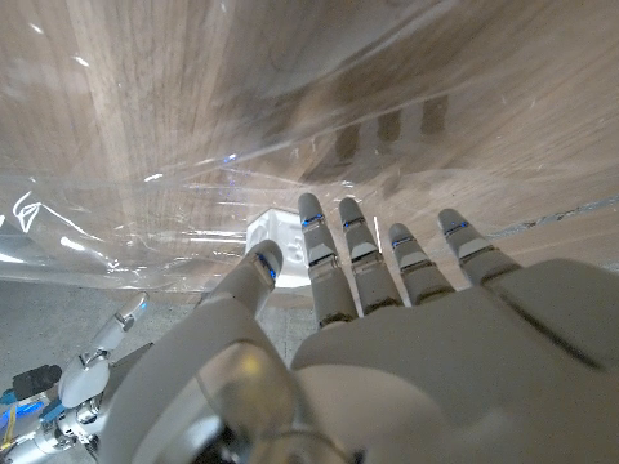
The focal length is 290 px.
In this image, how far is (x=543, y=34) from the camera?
0.11 metres

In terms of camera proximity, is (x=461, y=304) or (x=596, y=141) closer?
(x=461, y=304)

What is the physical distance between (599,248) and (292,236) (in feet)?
1.27

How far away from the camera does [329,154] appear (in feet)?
0.57

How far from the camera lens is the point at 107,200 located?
215mm

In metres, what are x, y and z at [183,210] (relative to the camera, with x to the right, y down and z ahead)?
(-0.108, -0.017, 0.238)

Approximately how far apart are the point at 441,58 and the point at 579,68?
0.06 meters

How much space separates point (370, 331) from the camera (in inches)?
2.64

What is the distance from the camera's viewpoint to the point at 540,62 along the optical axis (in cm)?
12.4

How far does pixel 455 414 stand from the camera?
5.0 cm

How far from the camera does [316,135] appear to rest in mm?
157

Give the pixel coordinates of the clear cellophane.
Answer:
(142,193)

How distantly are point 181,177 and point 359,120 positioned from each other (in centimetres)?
12.0

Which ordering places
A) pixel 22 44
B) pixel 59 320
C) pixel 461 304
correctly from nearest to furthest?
pixel 461 304 → pixel 22 44 → pixel 59 320

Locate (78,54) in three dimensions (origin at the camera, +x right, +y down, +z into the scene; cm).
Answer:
(-9.1, -6.4, 10.8)

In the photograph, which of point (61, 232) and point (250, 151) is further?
point (61, 232)

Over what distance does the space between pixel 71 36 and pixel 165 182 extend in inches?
3.93

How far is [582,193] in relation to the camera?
9.25 inches
